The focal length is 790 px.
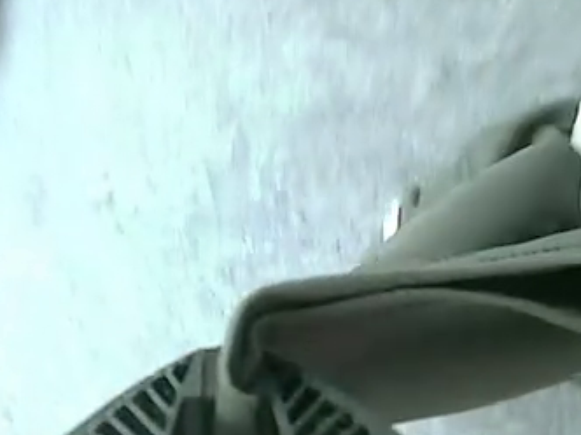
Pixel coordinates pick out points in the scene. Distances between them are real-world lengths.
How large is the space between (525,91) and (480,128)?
0.073 feet

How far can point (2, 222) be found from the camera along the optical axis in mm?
441

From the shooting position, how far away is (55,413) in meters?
0.390

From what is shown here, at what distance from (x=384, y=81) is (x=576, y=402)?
0.513 feet

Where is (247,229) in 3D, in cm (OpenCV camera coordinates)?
(-2.0, 0.6, 36.6)

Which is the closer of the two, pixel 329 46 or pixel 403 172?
pixel 403 172

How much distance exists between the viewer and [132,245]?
0.395 metres

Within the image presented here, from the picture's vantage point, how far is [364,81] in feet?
1.170

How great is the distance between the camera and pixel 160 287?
0.380m

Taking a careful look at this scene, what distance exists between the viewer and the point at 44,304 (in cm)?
41.1

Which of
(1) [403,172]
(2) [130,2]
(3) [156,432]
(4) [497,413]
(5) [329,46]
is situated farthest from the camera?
(2) [130,2]

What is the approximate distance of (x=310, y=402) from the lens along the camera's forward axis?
0.389 ft

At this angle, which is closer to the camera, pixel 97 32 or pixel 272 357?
pixel 272 357

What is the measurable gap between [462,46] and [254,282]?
0.448 feet

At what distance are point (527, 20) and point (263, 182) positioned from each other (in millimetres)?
133

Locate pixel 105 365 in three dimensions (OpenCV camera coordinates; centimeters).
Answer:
(-9.0, 7.3, 38.3)

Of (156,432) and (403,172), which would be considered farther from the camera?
(403,172)

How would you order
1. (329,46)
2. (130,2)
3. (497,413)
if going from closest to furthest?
1. (497,413)
2. (329,46)
3. (130,2)

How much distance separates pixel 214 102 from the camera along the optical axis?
1.290 feet

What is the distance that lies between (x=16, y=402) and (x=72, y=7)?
0.738 ft

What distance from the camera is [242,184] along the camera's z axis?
0.373 m

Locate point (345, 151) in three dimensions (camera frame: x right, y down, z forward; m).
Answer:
(0.024, -0.030, 0.352)

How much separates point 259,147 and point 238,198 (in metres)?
0.026
